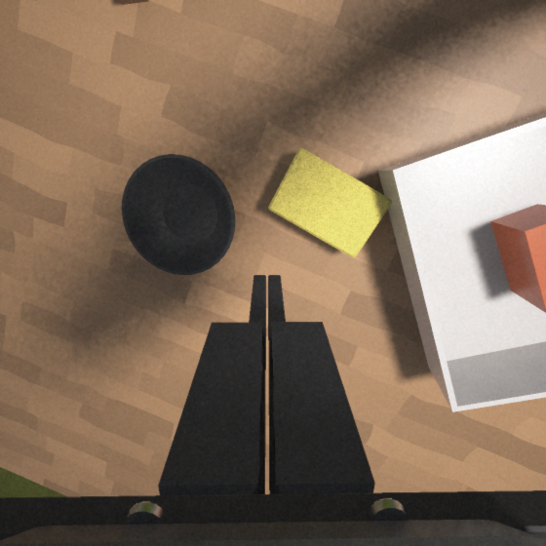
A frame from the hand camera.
- left or right from the fingertips to the bin at pixel column 471, row 262: right
- the bowl at pixel column 178, row 214 forward distance from tips along the approach axis: 18 centimeters
- vertical aim offset for the sponge at pixel column 329, row 203, gripper frame: 2 centimeters up
- lateral gap from the jaws to the sponge at pixel column 329, row 203: 5 centimeters right
- tool tip to the bin at pixel column 471, row 262 along axis: 13 centimeters
- TCP delta to the surface at column 229, row 86: 3 centimeters left; 12 centimeters up; 18 centimeters forward
- the bowl at pixel column 178, row 214 side-to-side offset relative to the gripper: 9 centimeters left
